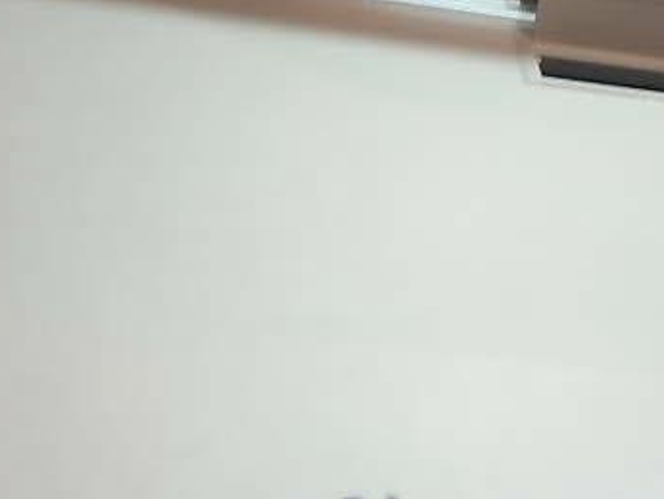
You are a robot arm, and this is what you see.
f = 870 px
The nearer to the camera, of pixel (64, 323) and pixel (283, 129), is pixel (64, 323).
Between pixel (286, 144) and pixel (175, 273), the lens is nearest to pixel (175, 273).
Measured from the camera, pixel (382, 114) is 57.3 centimeters away.
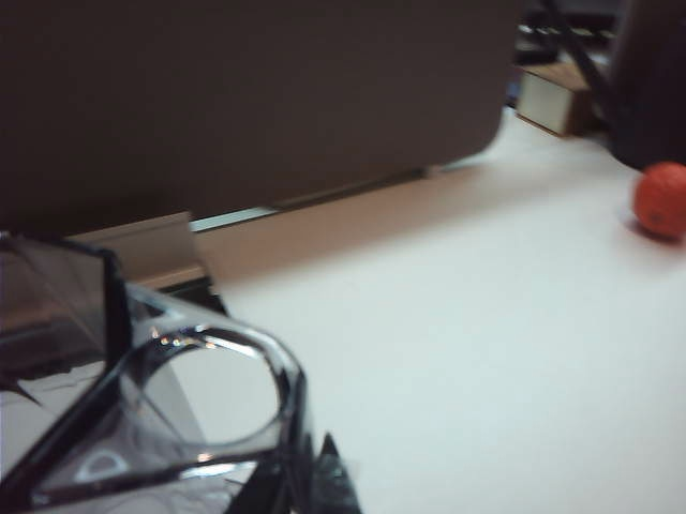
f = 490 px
The nearer to the camera, of pixel (652, 157) and pixel (28, 30), is pixel (28, 30).
Between pixel (162, 161) and pixel (664, 31), the lens is nearest to pixel (162, 161).
Measured from the camera, pixel (362, 101) is 52.1 centimeters away.
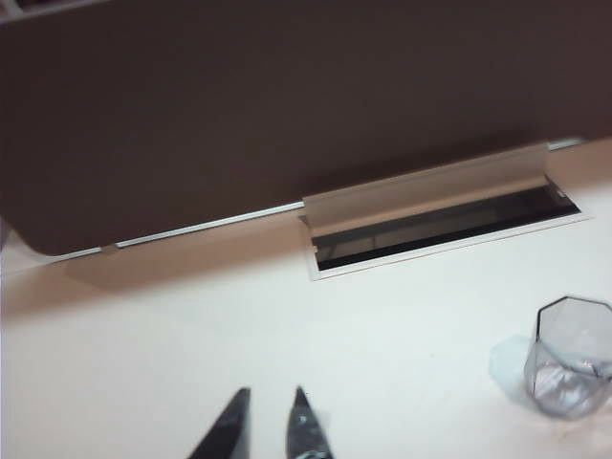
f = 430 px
Between pixel (74, 62) and pixel (491, 162), the lens is nearest to pixel (74, 62).
Measured from the camera, pixel (517, 267) is 55.7 centimeters away.
